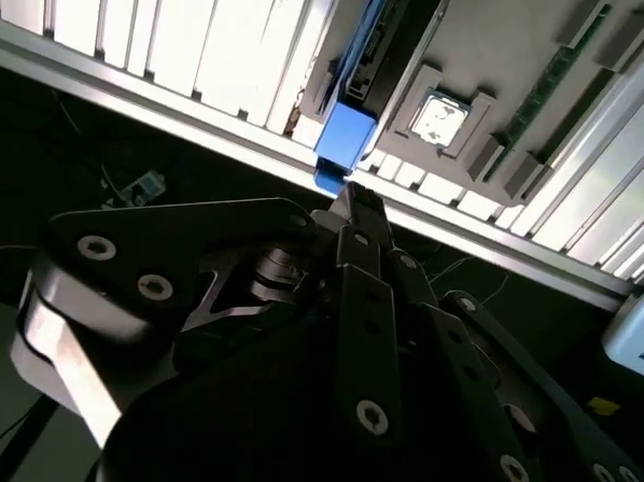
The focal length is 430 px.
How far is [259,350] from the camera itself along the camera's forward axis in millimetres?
78

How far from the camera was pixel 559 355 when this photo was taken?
1622mm

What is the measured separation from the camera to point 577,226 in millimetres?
385

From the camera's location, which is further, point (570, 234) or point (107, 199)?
point (107, 199)

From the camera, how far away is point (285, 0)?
0.303 metres

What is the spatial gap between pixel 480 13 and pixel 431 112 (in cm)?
7.3

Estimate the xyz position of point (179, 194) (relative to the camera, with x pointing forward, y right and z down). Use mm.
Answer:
(1333, -448, -147)

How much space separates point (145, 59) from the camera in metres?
0.331

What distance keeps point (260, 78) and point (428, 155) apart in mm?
148

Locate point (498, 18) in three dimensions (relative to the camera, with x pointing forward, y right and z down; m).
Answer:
(0.293, 0.123, -0.155)

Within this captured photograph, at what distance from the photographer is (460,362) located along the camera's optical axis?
87 millimetres

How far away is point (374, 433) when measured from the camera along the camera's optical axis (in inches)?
2.51

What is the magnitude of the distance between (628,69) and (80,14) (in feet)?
1.295

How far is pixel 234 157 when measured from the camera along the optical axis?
14.57 inches

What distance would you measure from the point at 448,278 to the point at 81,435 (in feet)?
4.646

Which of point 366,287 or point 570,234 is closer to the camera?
point 366,287

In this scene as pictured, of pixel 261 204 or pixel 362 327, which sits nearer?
pixel 362 327
